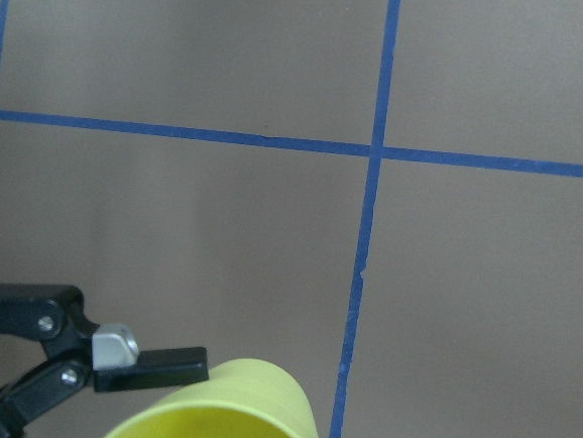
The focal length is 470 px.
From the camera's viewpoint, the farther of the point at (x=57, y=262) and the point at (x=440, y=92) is the point at (x=57, y=262).
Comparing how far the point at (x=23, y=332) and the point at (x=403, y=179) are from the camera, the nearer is the point at (x=23, y=332).
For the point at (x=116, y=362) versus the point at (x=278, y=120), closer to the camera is the point at (x=116, y=362).
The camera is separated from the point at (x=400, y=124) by 15.3 inches.
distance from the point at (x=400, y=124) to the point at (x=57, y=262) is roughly 13.8 inches
